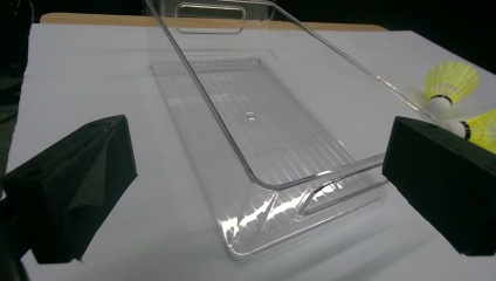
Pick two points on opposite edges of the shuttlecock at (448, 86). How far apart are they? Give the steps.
Physical span ≈ 5.7 cm
Edges: (435, 66), (458, 100)
Apparent span = √((458 − 435)² + (100 − 66)²) = 41 px
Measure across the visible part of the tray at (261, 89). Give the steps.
Physical span ≈ 17.1 cm
Edges: (180, 136), (357, 63)
Apparent span = √((357 − 180)² + (136 − 63)²) = 191 px
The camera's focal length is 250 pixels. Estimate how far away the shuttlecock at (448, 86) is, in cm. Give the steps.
Distance = focal length × physical span / apparent span = 250 × 5.7 / 41 = 34.8 cm
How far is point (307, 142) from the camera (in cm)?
25.1
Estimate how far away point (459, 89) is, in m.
0.342
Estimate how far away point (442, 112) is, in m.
0.333
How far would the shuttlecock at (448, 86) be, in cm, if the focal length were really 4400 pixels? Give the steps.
Distance = focal length × physical span / apparent span = 4400 × 5.7 / 41 = 611.7 cm
